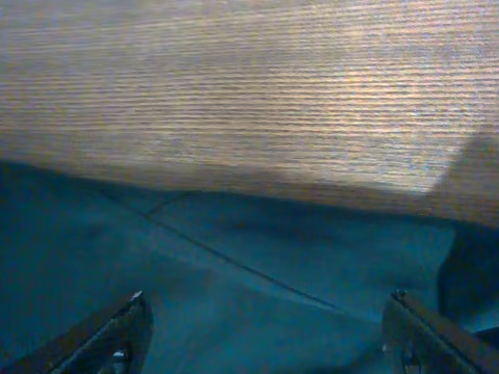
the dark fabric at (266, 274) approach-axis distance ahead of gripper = 5.9 cm.
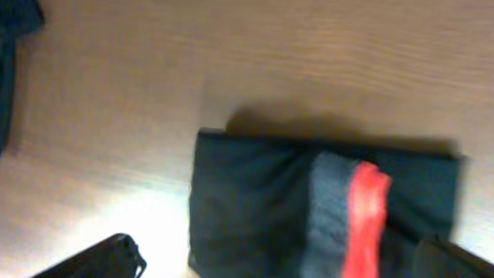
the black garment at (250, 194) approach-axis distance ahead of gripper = 15.7 cm.
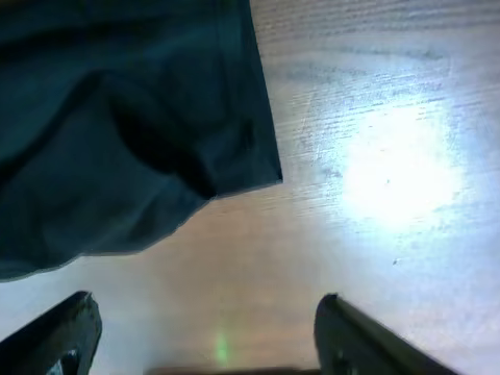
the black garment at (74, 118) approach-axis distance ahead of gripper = 10.8 cm.
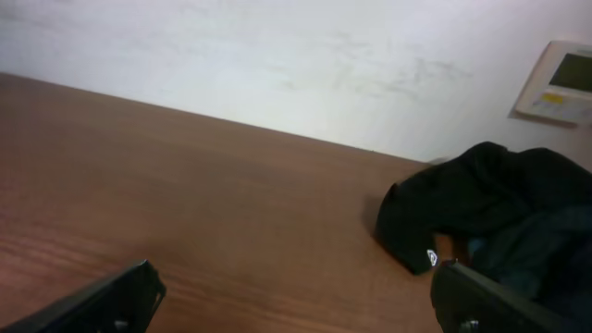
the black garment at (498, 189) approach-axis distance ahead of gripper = 28.1 cm.
